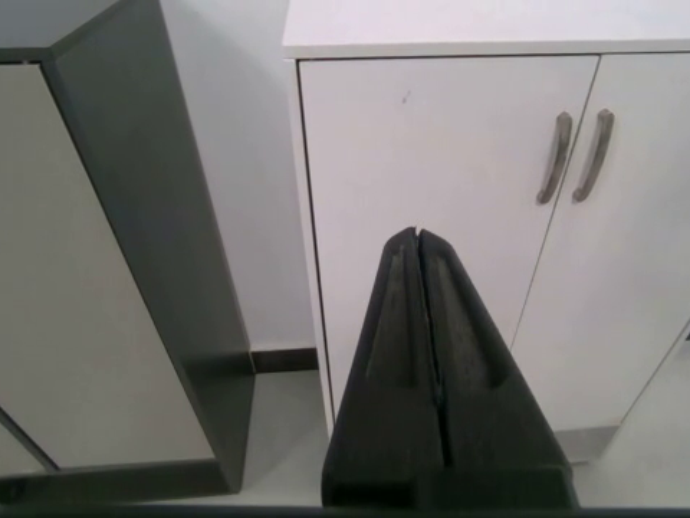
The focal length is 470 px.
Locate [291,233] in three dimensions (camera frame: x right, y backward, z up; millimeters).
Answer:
(-86, -772, 41)

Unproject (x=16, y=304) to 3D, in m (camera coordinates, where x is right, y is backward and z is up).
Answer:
(-0.334, -0.502, -0.046)

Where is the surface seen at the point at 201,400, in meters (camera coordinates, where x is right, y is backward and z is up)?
(-0.194, -0.654, -0.194)

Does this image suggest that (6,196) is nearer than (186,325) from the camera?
Yes

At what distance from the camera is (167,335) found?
55.0 centimetres

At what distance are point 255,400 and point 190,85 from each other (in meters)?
0.607

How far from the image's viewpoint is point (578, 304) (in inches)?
21.20

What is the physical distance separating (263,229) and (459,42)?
48.6cm

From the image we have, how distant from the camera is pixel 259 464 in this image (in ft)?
2.822

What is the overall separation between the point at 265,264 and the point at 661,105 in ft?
1.997

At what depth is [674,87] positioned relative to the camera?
367 millimetres

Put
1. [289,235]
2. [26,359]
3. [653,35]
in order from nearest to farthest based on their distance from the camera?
[653,35]
[26,359]
[289,235]

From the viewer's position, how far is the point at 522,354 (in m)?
0.594

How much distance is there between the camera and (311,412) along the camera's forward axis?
3.040 ft

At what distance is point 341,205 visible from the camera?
16.69 inches

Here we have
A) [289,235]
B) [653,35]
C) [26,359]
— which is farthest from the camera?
[289,235]

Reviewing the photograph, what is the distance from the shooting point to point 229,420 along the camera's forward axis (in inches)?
30.69

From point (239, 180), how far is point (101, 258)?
274 millimetres

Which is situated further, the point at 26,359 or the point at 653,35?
the point at 26,359

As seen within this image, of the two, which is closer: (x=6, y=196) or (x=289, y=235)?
(x=6, y=196)

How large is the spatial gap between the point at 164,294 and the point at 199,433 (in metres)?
0.251

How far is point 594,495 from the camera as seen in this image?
2.573 feet

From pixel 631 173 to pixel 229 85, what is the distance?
47.5 centimetres
